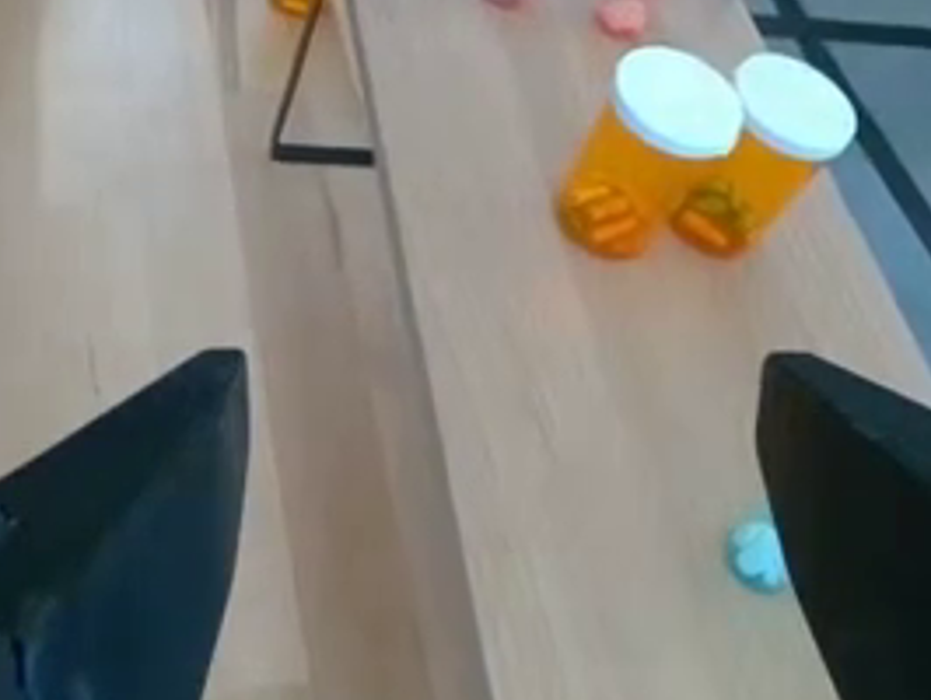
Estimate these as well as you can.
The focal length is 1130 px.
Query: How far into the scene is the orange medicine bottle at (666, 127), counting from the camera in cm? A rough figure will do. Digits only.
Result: 37
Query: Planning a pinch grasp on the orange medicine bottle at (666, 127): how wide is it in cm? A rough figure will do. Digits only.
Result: 4
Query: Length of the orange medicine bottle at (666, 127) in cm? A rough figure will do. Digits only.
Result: 8
